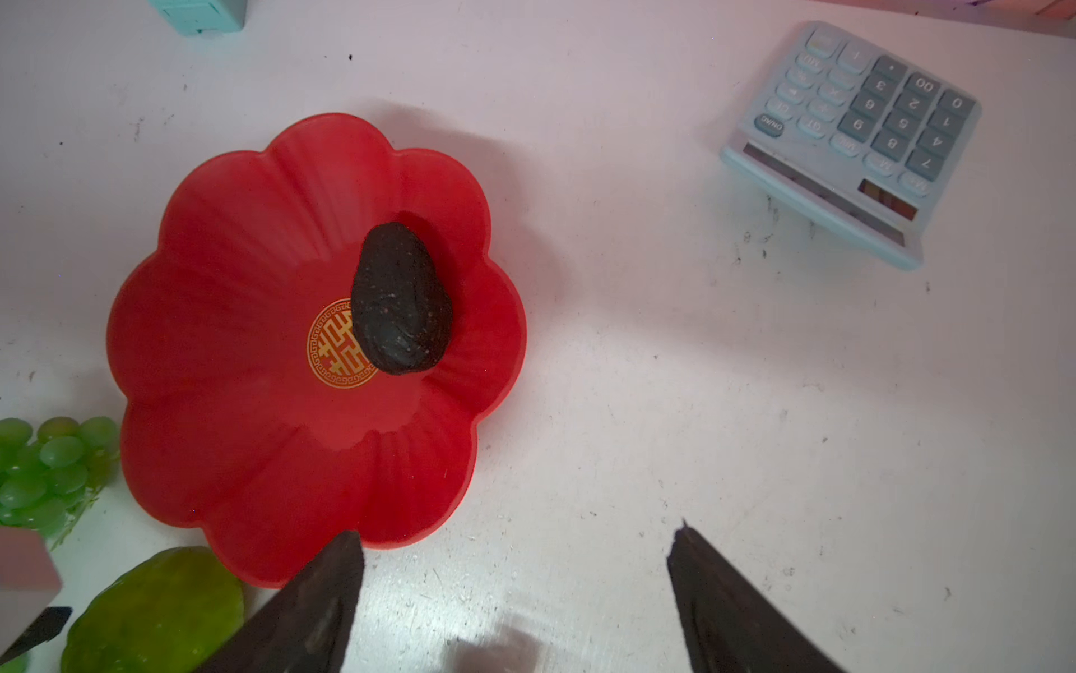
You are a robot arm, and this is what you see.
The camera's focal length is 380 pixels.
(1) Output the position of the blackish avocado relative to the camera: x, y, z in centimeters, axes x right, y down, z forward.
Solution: [-6.8, -1.6, 21.4]
